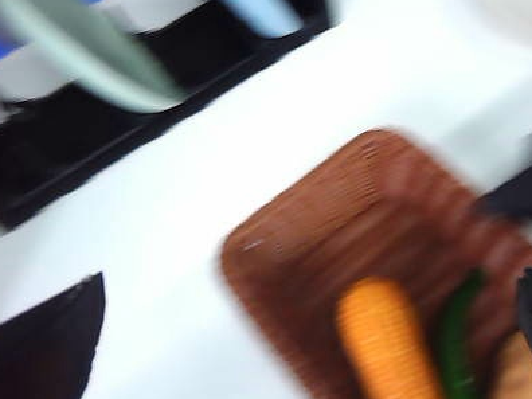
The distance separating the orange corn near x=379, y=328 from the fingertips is 31 centimetres.
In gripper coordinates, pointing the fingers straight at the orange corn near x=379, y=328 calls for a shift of 5 centimetres to the right and 18 centimetres down.
